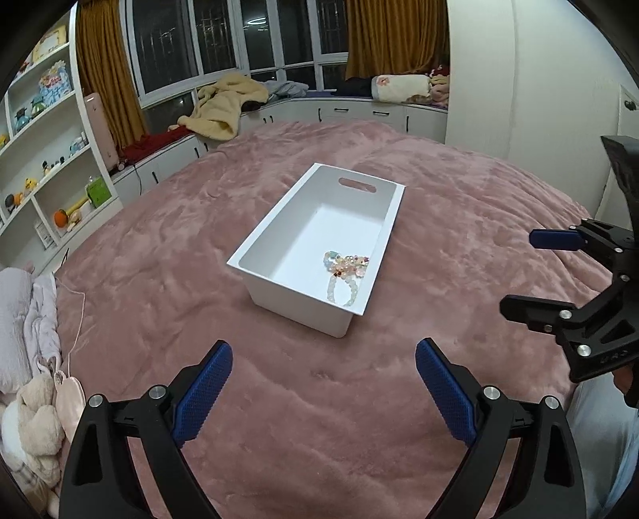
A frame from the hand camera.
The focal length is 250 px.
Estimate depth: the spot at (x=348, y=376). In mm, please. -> Roughly 311 mm.
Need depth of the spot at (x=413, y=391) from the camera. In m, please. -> I'd say 0.288 m.
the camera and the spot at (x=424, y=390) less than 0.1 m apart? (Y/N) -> N.
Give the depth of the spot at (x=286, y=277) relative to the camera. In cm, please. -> Looks like 41.7 cm.
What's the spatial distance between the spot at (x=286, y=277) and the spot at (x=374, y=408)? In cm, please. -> I get 25.3 cm.
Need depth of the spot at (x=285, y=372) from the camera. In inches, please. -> 12.4 in from the camera.
